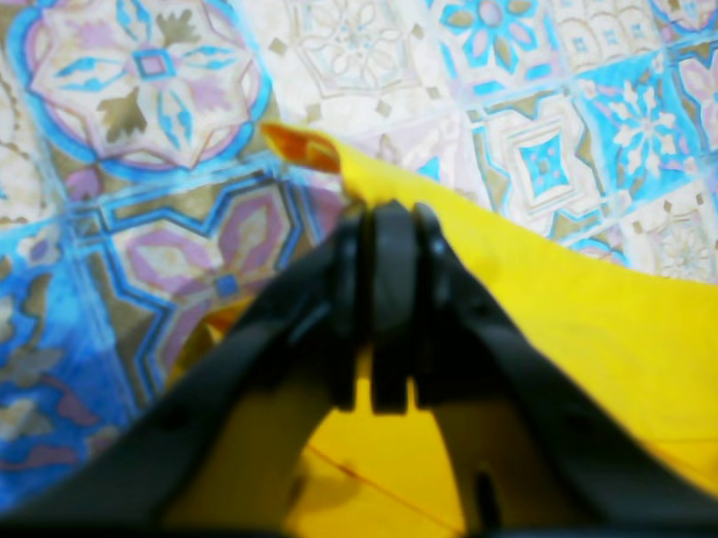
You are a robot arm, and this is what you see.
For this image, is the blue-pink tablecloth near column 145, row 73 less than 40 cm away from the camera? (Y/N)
Y.
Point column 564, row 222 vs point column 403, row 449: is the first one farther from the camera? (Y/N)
Y.
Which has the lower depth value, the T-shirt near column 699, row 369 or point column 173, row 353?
Point column 173, row 353.
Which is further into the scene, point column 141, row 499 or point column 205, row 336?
Point column 205, row 336.
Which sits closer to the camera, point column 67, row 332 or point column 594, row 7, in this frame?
Point column 67, row 332.
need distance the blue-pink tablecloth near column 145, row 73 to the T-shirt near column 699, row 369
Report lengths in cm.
31.8 cm.
